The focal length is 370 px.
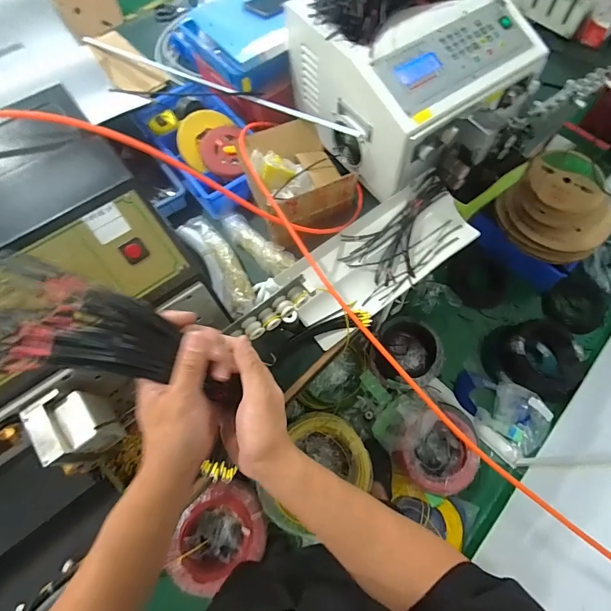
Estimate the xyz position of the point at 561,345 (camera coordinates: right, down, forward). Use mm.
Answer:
(1020, 158, 1406)

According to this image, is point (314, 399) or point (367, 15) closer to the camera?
point (367, 15)

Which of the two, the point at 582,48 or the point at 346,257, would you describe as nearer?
the point at 346,257

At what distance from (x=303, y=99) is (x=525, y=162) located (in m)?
0.575

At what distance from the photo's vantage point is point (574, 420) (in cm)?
117.0

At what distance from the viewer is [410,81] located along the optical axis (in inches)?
27.36

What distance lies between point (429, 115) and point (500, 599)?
2.332 feet

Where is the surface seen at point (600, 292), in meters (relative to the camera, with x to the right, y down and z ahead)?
(1.237, -0.052, 1.462)

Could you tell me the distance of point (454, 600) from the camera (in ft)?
1.116

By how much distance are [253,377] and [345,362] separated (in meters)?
1.172

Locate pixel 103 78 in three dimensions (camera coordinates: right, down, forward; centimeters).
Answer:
(-54.5, -61.8, 105.1)

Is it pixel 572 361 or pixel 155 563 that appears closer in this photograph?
pixel 155 563

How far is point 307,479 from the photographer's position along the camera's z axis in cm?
36.0

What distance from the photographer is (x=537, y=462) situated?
120.5 cm

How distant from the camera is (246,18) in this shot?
2.952ft

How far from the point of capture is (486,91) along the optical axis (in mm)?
714

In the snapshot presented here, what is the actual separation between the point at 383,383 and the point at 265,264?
85.2 cm

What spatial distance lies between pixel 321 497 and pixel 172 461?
0.463ft

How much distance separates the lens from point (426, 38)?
720mm

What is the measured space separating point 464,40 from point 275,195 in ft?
1.639

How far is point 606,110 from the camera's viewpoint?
1.745m

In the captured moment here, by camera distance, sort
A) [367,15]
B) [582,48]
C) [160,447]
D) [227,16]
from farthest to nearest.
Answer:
[582,48] → [227,16] → [367,15] → [160,447]

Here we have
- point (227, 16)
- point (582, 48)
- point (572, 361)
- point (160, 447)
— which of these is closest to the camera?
point (160, 447)
